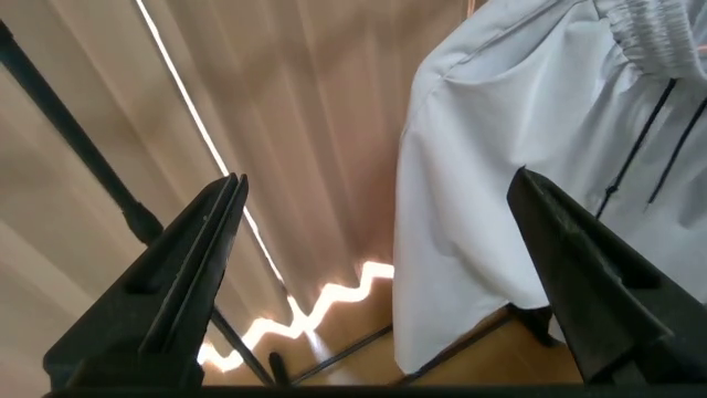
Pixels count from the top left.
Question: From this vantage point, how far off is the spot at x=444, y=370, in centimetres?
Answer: ~103.1 cm

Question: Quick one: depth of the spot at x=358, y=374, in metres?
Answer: ~1.030 m

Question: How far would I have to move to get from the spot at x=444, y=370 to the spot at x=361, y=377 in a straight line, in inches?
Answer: ~9.5 in

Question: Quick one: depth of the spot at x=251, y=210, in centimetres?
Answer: ~79.7 cm

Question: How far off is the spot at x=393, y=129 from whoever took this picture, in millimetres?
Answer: ~794 mm

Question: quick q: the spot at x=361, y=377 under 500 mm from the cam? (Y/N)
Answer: N

